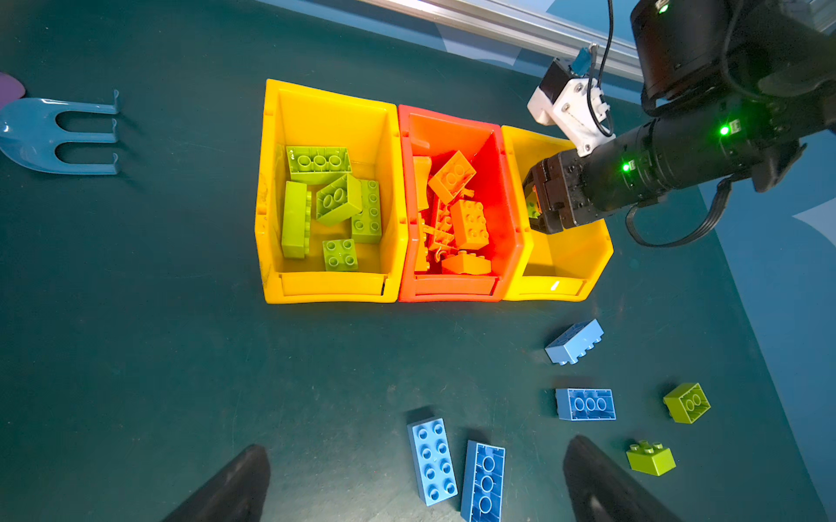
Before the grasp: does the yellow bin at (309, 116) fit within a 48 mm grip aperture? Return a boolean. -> false
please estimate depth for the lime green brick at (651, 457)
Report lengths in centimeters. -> approx. 32.8 cm
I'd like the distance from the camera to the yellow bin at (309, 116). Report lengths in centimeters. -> approx. 27.9 cm
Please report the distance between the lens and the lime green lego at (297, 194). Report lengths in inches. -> approx. 11.4 in
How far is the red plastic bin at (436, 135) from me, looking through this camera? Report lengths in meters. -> approx. 0.314 m
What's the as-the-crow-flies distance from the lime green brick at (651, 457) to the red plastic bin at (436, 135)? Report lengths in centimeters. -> approx. 41.1 cm
